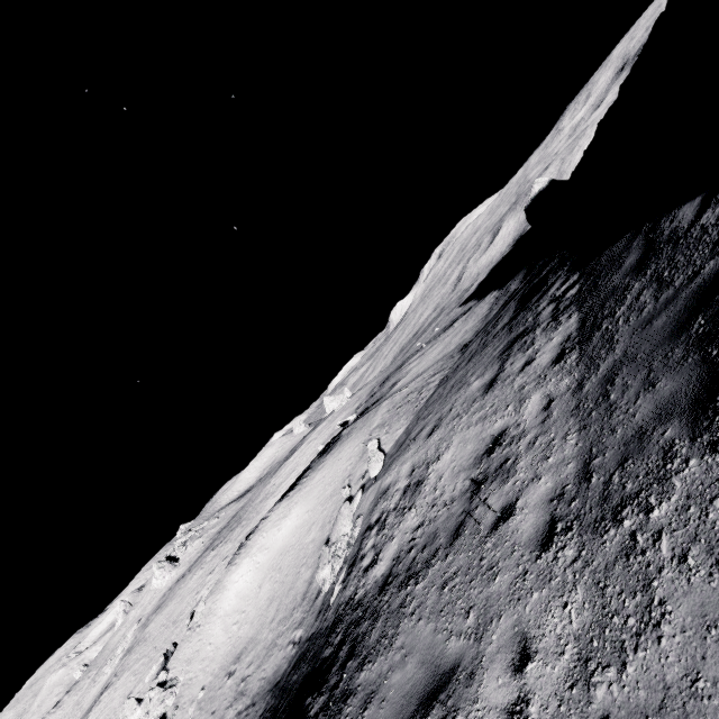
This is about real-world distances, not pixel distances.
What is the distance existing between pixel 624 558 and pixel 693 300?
11.1 feet

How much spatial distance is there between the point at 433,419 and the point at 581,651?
7835 millimetres

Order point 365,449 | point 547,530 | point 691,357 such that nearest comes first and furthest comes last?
point 691,357, point 547,530, point 365,449

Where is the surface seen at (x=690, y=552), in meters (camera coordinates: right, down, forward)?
(2.62, 1.52, 2.84)

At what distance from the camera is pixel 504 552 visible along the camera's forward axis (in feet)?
16.0

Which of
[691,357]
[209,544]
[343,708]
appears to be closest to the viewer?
[691,357]

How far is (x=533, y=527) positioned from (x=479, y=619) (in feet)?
4.32

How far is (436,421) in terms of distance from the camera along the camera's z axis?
1052cm

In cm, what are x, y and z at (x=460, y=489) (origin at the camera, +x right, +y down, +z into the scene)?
(202, 260, 721)

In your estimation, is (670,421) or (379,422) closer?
(670,421)

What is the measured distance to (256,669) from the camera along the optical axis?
11.5 meters

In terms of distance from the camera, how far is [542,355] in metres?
8.10

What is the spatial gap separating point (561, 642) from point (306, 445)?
115 feet

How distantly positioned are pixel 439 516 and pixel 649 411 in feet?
14.3

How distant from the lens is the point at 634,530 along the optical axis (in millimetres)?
3396

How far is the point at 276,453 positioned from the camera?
6712 cm

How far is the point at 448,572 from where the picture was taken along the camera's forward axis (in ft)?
18.5

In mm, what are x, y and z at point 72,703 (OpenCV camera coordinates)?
(-33834, 40587, 42375)

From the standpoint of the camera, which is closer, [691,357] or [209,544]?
[691,357]

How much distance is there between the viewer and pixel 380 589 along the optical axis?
7.27 meters

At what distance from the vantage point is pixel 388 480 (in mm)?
10312

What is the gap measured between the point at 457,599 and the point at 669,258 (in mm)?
6118

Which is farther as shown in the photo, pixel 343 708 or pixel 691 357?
pixel 343 708
